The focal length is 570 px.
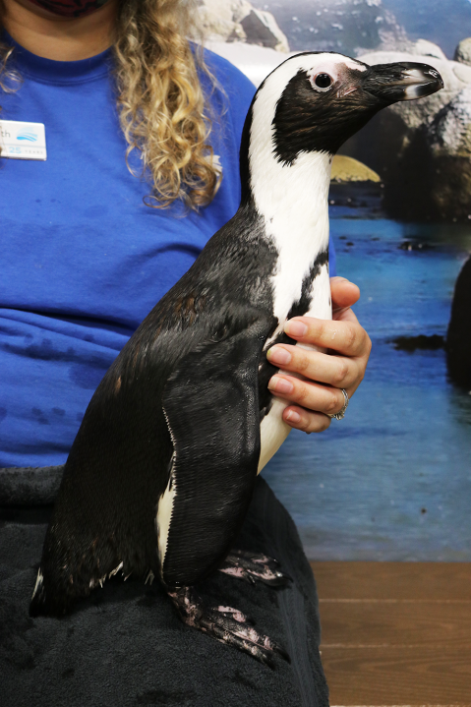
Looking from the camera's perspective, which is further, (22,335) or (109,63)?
(109,63)

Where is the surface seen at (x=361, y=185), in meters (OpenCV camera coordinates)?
(0.30, -0.40, 1.35)

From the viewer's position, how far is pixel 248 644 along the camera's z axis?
1.94 ft

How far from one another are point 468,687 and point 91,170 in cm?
105

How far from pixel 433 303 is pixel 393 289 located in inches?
3.9

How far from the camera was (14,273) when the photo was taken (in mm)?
798

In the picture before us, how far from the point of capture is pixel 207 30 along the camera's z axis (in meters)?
1.31

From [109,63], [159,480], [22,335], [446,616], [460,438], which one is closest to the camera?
[159,480]

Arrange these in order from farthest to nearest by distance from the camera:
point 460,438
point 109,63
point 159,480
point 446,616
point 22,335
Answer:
point 460,438 > point 446,616 > point 109,63 > point 22,335 > point 159,480

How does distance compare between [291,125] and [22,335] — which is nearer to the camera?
[291,125]

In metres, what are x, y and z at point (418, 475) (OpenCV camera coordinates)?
(0.44, 0.29, 1.37)

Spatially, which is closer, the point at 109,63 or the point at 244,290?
the point at 244,290

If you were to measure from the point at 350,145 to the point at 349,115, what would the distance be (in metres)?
0.80

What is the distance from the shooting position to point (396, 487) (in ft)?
4.49

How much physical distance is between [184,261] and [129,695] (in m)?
0.57

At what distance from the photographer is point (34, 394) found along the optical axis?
0.76 m

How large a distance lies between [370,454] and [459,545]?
32cm

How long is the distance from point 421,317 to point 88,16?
929mm

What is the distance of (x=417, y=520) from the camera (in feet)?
4.52

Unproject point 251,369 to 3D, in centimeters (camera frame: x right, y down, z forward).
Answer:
(2, 2, 56)

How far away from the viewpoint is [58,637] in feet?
1.91

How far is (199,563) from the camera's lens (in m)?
0.54

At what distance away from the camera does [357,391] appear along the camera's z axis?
1338mm
